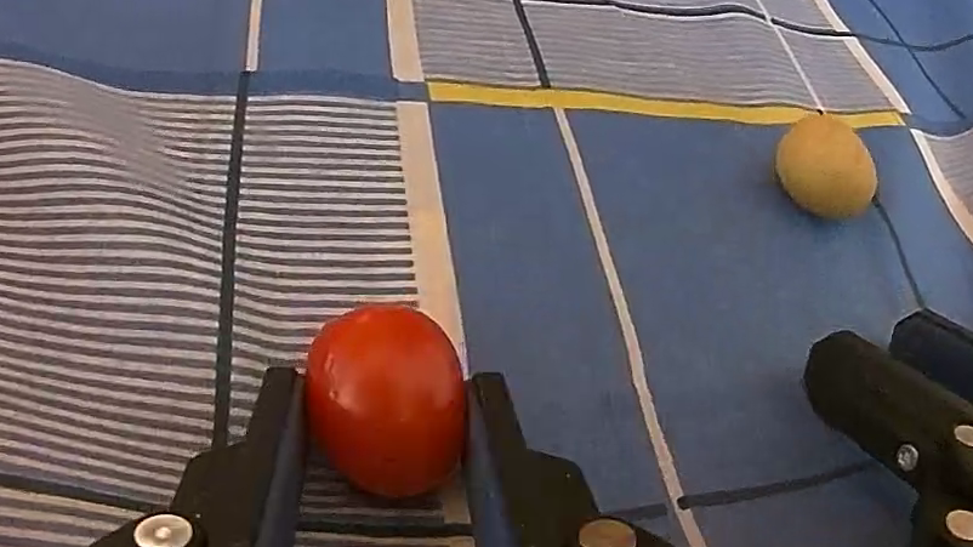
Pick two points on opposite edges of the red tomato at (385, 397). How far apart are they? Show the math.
Actual span ≈ 3.1 cm
Endpoints: (385, 305), (385, 499)
Span in the image = 499 - 305 = 194 px
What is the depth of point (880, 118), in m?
0.202
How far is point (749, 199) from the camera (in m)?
0.170
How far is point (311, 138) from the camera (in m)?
0.169
